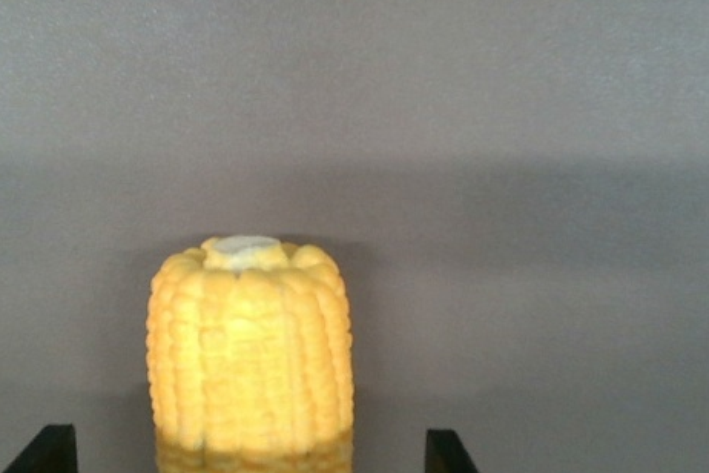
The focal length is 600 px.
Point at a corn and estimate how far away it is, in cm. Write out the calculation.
Location: (249, 312)
Edges: (154, 414), (352, 414)
Size in pixels = 352 - 154 = 198 px
Real size: about 4.6 cm
Depth = focal length * real size / size in pixels = 600 * 4.6 / 198 = 13.9 cm
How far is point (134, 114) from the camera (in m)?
0.17
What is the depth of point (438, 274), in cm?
17.2
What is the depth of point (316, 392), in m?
0.13
